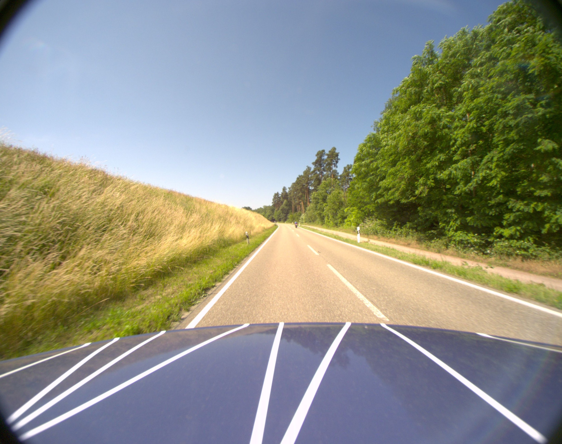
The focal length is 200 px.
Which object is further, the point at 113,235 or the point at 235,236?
the point at 235,236

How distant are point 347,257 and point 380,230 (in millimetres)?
14713

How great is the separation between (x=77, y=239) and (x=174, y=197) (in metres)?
12.8

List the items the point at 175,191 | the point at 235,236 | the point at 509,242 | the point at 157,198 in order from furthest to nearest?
1. the point at 175,191
2. the point at 235,236
3. the point at 157,198
4. the point at 509,242

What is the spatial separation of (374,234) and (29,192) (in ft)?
78.8

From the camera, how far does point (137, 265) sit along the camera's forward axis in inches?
221

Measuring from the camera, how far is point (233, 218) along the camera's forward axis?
24517mm

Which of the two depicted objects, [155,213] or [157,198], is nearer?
[155,213]

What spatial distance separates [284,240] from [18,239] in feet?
47.7

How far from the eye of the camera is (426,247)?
1333 cm

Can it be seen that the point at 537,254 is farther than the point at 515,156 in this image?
Yes

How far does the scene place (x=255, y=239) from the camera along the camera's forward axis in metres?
18.4

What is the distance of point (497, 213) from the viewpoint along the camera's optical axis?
902 centimetres

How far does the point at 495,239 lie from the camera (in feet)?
32.0

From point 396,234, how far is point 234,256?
15.0 metres

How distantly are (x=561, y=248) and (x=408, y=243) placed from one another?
7736 mm

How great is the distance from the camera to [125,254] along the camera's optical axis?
548cm

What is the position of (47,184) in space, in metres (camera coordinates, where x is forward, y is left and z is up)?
(6.65, 7.92, 1.34)

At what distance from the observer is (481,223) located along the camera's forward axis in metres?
10.0

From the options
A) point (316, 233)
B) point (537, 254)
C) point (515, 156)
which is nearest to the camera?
point (515, 156)

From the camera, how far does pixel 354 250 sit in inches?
429

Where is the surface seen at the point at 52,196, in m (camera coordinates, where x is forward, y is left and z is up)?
(6.55, 7.62, 0.91)

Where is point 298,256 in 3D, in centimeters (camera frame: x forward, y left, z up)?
(965, -78, -156)
